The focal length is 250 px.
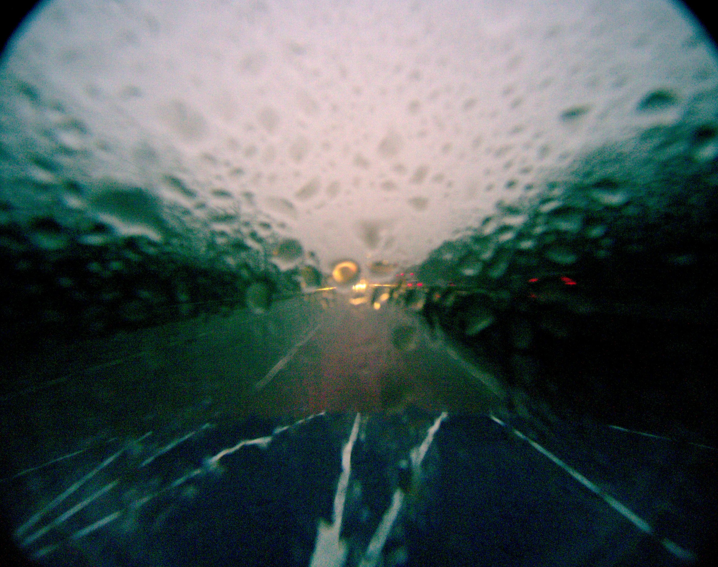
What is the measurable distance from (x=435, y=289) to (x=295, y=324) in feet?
23.4

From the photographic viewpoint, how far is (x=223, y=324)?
38.4 feet

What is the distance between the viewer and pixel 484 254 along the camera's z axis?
79126mm

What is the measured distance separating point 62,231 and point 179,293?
17.8 meters

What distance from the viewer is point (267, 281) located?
72998 millimetres

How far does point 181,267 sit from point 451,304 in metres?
48.5

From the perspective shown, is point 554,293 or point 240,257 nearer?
point 554,293

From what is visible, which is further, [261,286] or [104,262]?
[261,286]

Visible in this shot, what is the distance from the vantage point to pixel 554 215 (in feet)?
152

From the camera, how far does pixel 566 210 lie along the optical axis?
48110mm

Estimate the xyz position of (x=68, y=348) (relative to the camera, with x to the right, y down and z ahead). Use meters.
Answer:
(-8.98, 1.91, 7.75)

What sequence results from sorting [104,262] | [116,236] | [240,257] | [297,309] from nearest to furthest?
[297,309] → [104,262] → [116,236] → [240,257]

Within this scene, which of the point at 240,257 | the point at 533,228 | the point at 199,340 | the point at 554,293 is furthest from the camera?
the point at 533,228

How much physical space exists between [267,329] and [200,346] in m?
2.58

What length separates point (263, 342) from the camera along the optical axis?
25.3 feet

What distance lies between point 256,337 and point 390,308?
973 centimetres

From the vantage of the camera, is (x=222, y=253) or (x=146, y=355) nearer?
(x=146, y=355)

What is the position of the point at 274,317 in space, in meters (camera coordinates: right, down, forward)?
(-4.65, 1.70, 13.58)

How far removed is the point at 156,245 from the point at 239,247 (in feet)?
67.1

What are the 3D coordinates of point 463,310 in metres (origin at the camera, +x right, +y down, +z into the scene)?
(3.67, 0.85, 8.95)

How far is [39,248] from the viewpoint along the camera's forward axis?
19.5m

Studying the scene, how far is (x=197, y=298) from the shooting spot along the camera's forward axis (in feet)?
121

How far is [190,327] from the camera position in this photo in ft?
37.1
